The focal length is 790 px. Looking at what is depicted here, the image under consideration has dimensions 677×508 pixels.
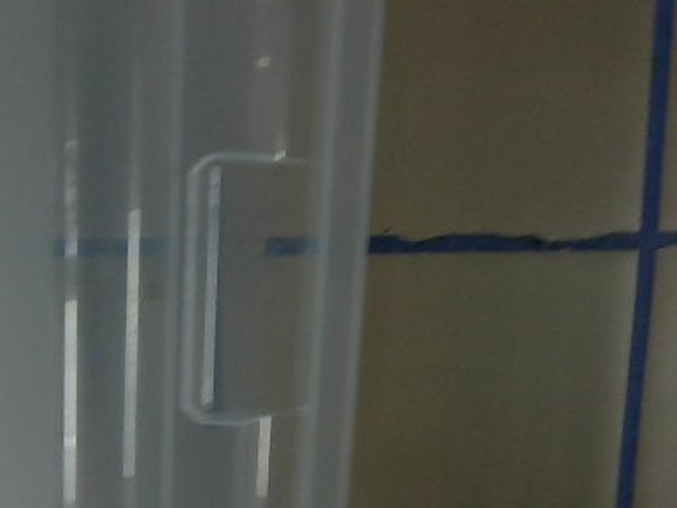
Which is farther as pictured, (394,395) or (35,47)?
(394,395)

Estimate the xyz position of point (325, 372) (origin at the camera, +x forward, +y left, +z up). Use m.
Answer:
(0.439, 0.007, -0.066)

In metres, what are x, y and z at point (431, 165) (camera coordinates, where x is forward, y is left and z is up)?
(0.427, -0.049, 0.047)

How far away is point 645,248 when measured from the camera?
44.3cm

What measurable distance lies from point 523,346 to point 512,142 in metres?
0.112

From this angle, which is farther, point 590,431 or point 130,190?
point 590,431

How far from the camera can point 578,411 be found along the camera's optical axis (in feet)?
1.490

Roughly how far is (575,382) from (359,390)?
121mm

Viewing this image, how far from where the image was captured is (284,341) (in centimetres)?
43.4

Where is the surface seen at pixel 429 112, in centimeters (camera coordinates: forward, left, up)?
(42.3, -4.7, 7.4)

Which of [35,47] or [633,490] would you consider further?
[633,490]

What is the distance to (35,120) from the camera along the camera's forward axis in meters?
0.406

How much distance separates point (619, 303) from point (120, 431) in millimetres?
287

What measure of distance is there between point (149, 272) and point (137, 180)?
50mm

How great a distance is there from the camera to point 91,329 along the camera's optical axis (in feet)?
1.392

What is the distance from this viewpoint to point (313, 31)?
412mm

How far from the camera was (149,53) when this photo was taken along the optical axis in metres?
0.406

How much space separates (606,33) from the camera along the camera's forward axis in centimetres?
42.4

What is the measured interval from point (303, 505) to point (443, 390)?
0.104 meters

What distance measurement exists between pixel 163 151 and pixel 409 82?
13.4 centimetres

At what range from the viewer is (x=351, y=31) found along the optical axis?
1.356 ft
